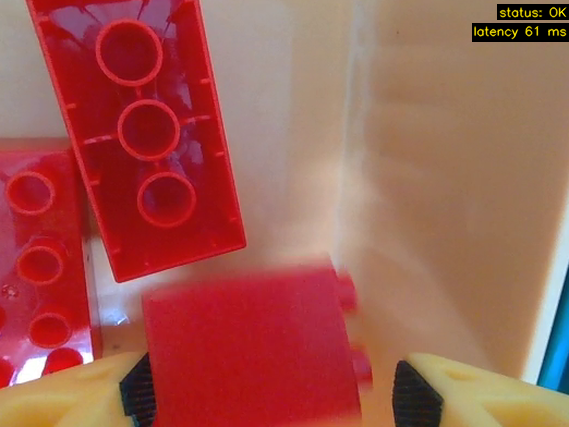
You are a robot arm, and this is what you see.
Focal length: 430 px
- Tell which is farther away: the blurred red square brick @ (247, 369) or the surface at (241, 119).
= surface at (241, 119)
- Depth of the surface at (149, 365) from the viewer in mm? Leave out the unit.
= 88
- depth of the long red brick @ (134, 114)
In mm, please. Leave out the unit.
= 88
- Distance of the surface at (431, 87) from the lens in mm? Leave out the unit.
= 109
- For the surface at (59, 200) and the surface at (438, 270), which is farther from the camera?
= surface at (438, 270)
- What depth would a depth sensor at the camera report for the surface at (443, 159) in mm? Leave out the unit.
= 108
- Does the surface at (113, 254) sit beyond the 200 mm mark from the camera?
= No.
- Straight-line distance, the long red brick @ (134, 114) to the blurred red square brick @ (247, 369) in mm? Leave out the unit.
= 58
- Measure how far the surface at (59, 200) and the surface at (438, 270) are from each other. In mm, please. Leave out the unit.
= 92
